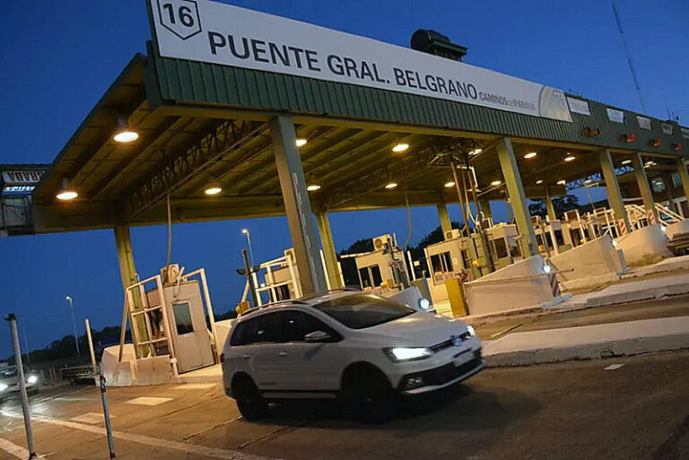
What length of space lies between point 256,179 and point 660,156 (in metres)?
25.9

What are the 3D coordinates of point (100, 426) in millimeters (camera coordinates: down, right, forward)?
(3925, -4883, 10781)

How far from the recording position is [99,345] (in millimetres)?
7148

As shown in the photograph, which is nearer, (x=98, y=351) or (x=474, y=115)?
(x=98, y=351)

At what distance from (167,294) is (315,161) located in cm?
669

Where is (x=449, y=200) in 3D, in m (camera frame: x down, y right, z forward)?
(-1.76, 6.20, 32.03)

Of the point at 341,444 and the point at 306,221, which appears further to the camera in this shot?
the point at 306,221

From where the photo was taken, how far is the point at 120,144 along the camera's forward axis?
13211mm

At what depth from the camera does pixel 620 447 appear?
4086mm

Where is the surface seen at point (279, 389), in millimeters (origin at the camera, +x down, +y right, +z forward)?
(2223, -905, 7512)

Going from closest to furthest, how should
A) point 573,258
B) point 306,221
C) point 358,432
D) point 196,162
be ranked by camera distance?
point 358,432
point 306,221
point 196,162
point 573,258

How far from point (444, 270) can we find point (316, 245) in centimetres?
1601

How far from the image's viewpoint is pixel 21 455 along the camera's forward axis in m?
8.93

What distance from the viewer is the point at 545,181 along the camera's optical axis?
34.9 metres

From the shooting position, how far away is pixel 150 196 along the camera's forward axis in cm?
1731

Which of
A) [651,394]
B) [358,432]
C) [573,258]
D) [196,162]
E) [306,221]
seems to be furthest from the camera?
[573,258]

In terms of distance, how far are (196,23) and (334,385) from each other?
724cm

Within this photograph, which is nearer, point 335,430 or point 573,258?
point 335,430

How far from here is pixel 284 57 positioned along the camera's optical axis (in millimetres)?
11359

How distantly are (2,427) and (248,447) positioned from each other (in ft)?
33.6

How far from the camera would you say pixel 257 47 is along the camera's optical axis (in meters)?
10.9

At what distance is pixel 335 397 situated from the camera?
266 inches

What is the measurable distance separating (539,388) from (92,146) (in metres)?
11.8
